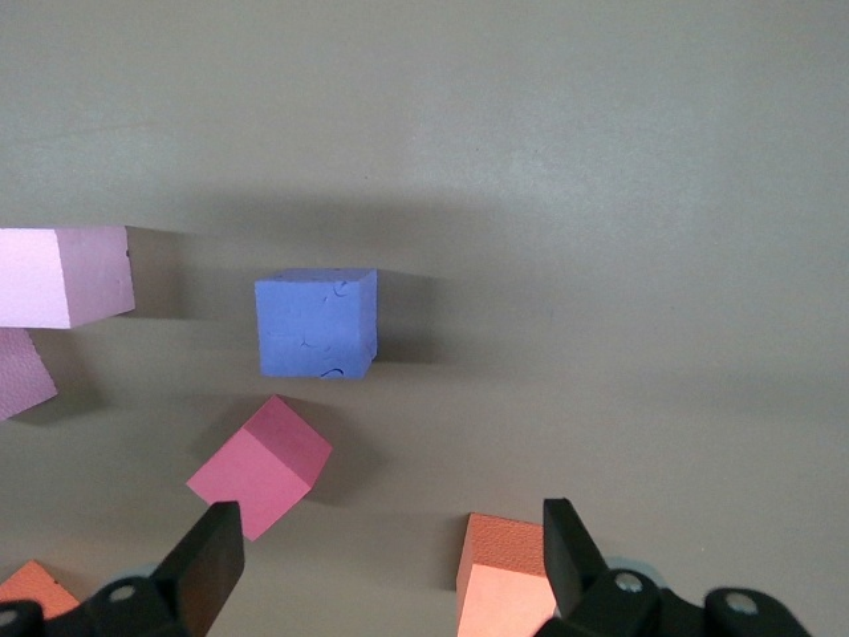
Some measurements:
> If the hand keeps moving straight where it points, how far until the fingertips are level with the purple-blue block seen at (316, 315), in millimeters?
It's 143mm.
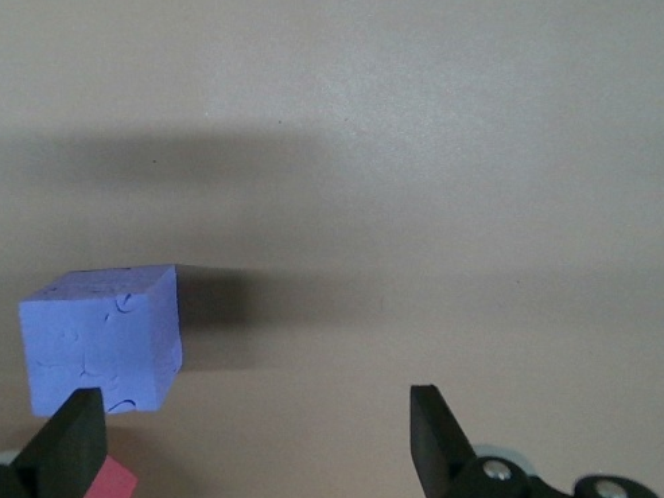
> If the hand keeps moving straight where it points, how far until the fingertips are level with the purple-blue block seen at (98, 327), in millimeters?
It's 84mm.
